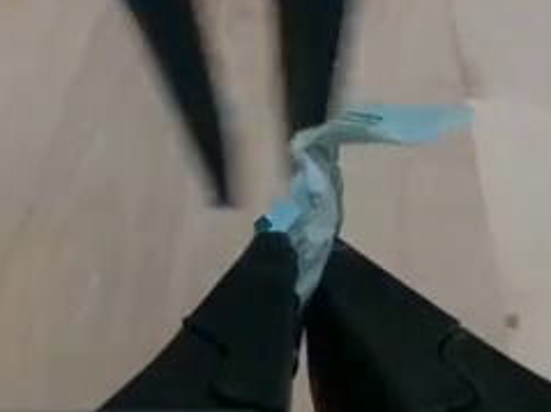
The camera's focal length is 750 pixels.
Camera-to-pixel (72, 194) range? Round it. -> 23 centimeters
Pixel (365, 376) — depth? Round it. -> 8 centimeters
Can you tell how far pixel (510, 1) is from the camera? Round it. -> 31 centimeters
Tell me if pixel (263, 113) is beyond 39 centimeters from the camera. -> No
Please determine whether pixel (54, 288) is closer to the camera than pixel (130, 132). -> Yes
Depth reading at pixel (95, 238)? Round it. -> 22 centimeters
